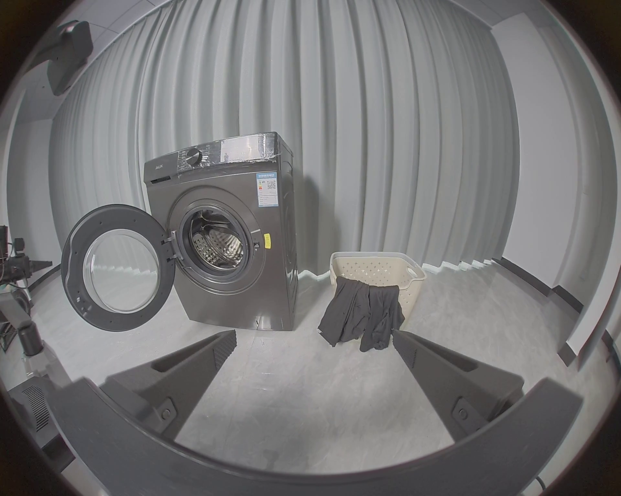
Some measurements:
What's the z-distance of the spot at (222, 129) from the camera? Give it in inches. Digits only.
33.6
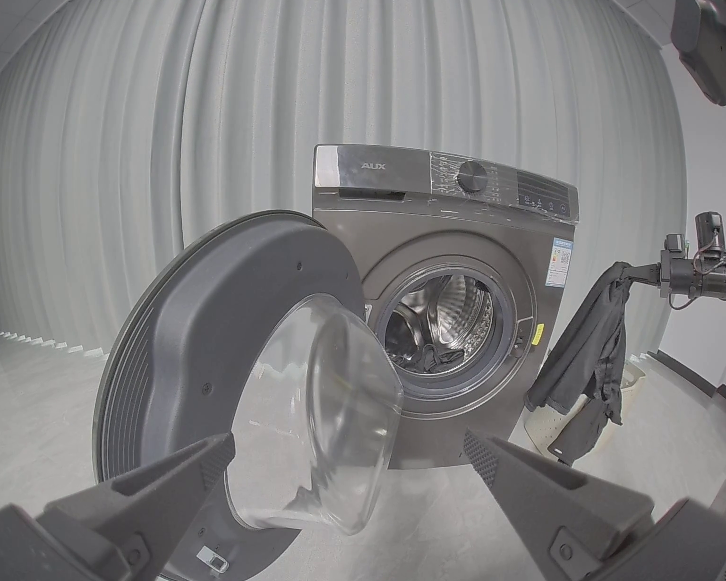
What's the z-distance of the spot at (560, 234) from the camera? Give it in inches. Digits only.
18.7
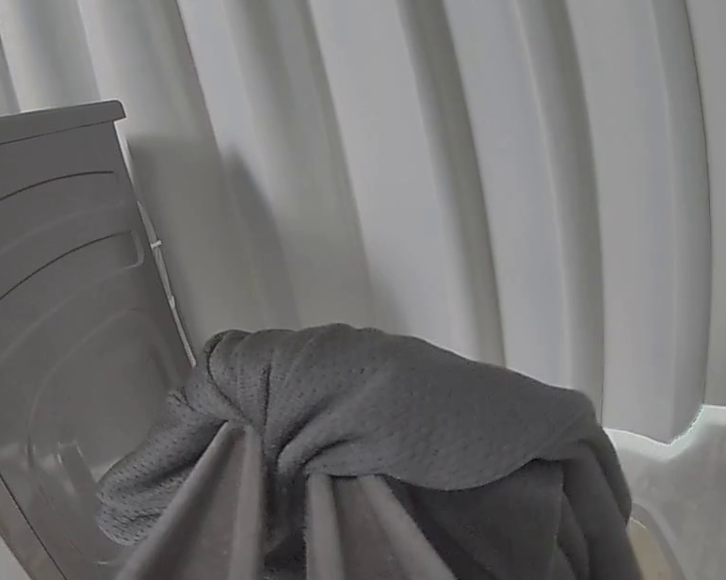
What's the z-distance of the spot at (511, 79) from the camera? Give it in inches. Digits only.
26.3
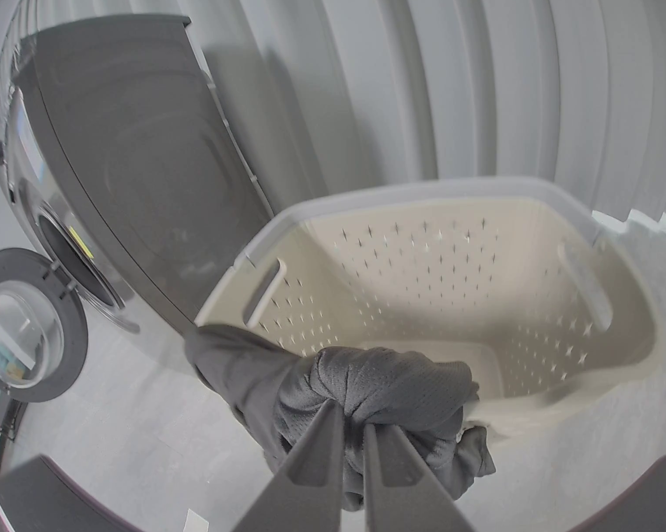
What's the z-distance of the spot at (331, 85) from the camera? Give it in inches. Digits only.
20.8
